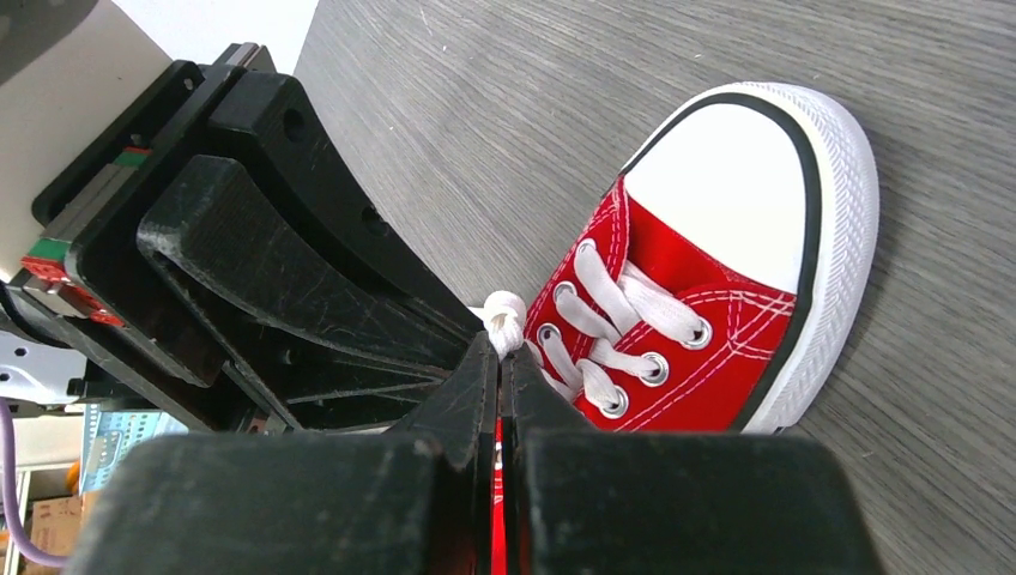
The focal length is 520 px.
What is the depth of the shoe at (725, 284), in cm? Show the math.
Real span ≈ 8.7 cm
Endpoints: (618, 177), (822, 381)
Span in the image = √((822 - 618)² + (381 - 177)²) = 288 px
Distance from the camera = focal length · real span / span in the image = 520 · 8.7 / 288 = 15.7 cm
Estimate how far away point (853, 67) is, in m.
0.16
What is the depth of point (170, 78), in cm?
11.2
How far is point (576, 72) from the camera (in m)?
0.25
